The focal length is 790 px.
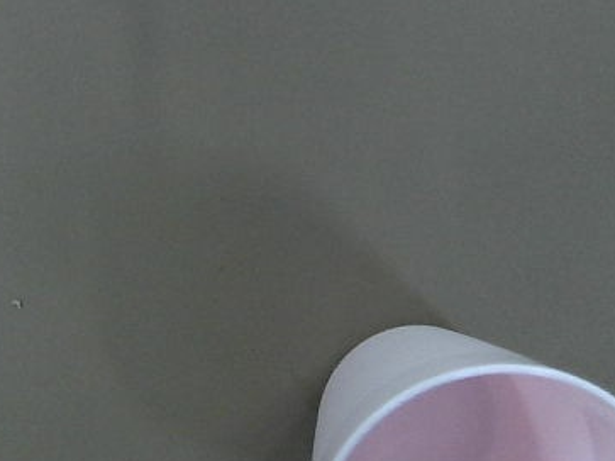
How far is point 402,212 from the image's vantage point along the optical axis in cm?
23.6

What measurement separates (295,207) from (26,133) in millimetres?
82

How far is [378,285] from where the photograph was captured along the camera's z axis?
0.781 feet

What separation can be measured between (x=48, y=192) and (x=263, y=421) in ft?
0.305

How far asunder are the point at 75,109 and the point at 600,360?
17.4 cm

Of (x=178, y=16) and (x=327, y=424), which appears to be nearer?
(x=327, y=424)

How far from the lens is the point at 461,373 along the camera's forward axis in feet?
0.597

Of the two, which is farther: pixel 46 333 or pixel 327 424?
pixel 46 333

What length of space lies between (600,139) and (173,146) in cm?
12.7

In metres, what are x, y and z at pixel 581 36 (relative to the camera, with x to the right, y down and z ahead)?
(0.082, -0.058, 0.235)

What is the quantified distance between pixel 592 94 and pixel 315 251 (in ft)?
0.312

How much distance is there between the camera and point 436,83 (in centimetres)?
23.3

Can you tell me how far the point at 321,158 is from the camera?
233 mm

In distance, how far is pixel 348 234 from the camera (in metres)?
0.236

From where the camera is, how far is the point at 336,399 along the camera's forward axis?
0.693 ft

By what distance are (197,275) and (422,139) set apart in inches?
3.07

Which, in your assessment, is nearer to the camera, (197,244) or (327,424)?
(327,424)

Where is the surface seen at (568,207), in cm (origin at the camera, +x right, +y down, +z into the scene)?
(7.8, -0.7, 24.0)

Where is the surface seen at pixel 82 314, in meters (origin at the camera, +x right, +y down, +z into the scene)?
(-0.067, 0.025, 0.232)

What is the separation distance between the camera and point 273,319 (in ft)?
0.776

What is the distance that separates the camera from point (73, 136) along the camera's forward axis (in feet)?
0.745
